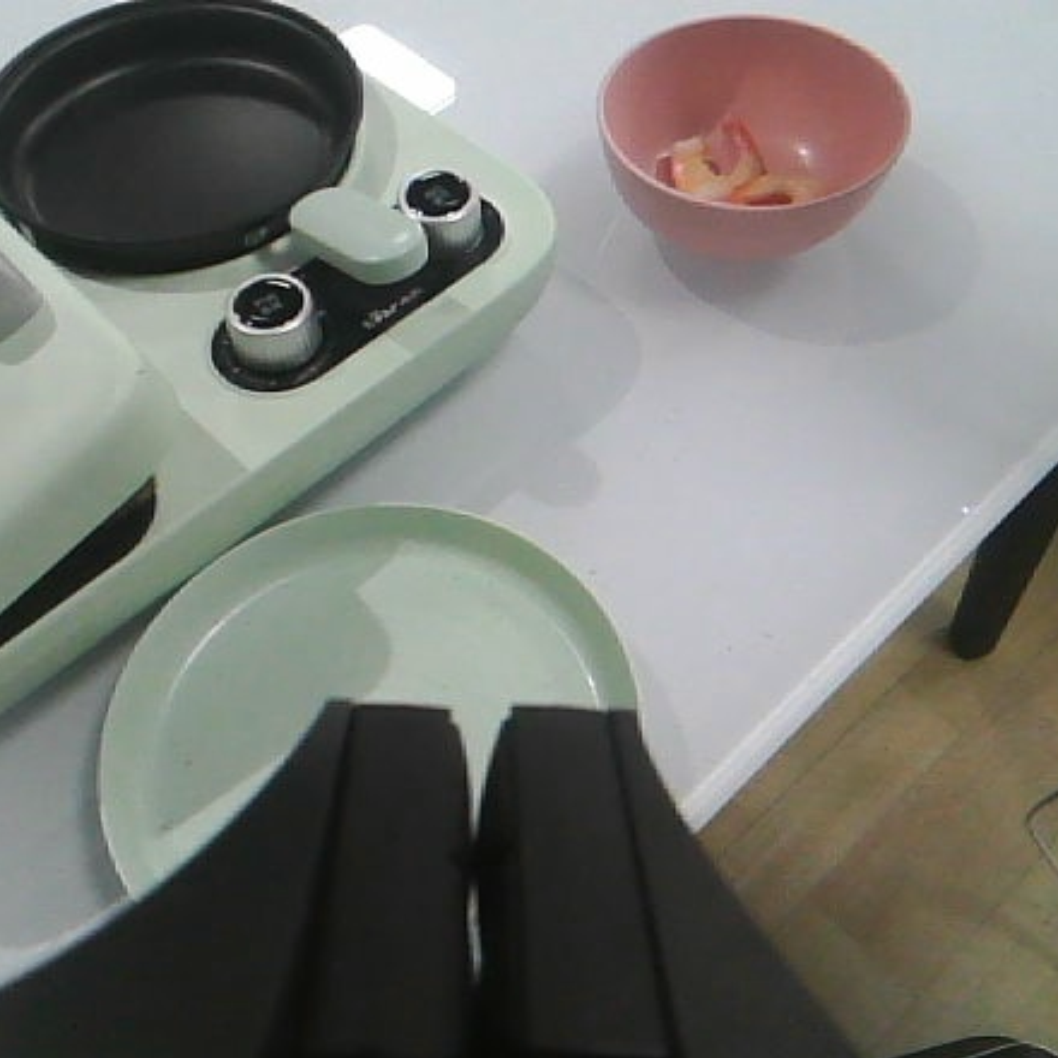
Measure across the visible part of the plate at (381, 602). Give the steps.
Real size ≈ 17.6 cm
Edge pixels: (102, 738), (593, 600)
Size in pixels = √((593 − 102)² + (738 − 600)²) = 510 px
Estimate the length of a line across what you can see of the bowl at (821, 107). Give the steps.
Real size ≈ 12.8 cm
Edge pixels: (602, 137), (907, 137)
Size in pixels = 907 − 602 = 305 px
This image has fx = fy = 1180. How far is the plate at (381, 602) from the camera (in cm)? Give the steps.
Depth = focal length × real size ÷ size in pixels = 1180 × 17.6 ÷ 510 = 40.7 cm
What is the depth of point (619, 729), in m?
0.109
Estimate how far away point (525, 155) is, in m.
0.591
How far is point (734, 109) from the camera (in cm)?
57.1
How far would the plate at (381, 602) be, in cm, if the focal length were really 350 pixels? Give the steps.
Depth = focal length × real size ÷ size in pixels = 350 × 17.6 ÷ 510 = 12.1 cm
